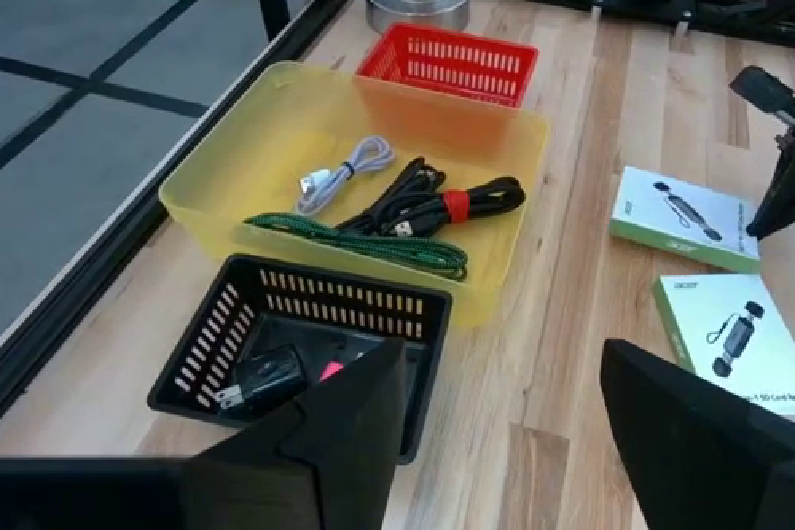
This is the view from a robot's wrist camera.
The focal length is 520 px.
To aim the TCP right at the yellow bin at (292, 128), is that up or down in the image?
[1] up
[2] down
1
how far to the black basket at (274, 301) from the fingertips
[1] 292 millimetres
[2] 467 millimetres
1
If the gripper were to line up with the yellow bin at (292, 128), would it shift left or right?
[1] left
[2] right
1
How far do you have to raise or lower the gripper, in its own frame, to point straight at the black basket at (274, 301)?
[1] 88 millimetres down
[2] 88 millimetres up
1
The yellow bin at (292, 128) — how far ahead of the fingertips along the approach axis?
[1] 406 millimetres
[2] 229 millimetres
1
